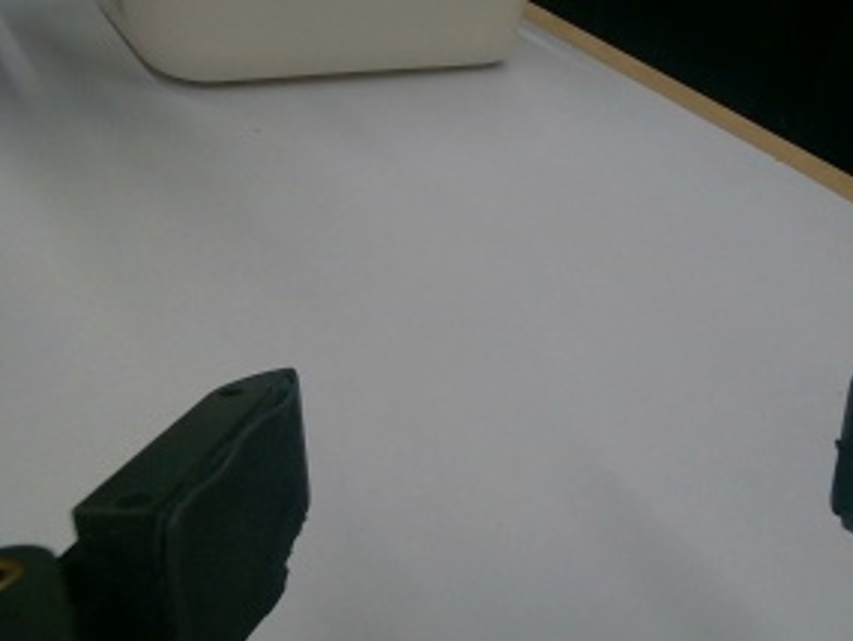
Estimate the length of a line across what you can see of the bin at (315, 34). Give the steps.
True size ~ 23.2 cm
Opposite edges: (127, 41), (513, 41)
Size in the image = 513 - 127 = 386 px
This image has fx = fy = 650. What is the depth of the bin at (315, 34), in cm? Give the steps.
Distance from the camera = focal length * true size / size in the image = 650 * 23.2 / 386 = 39.1 cm
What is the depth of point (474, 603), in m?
0.166
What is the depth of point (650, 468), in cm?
21.1
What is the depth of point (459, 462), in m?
0.198
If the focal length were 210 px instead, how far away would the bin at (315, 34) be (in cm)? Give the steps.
Distance from the camera = focal length * true size / size in the image = 210 * 23.2 / 386 = 12.6 cm
